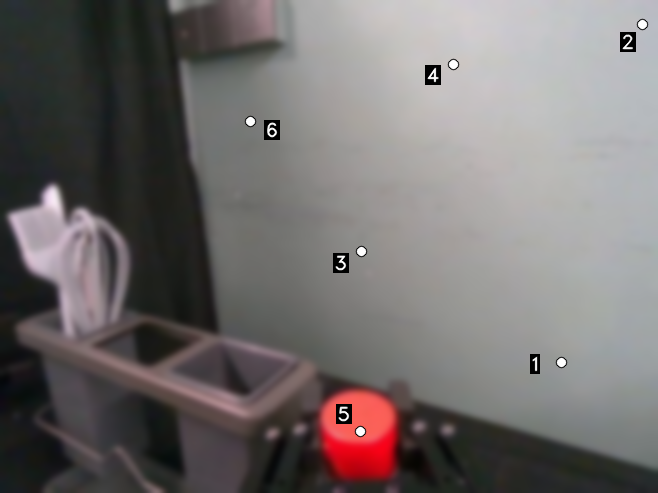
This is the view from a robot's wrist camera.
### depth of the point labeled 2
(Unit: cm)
50.0

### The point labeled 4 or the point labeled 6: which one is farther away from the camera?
point labeled 6

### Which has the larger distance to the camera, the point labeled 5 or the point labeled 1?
point labeled 1

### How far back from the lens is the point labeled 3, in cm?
80.1

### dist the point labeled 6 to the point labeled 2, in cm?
65.0

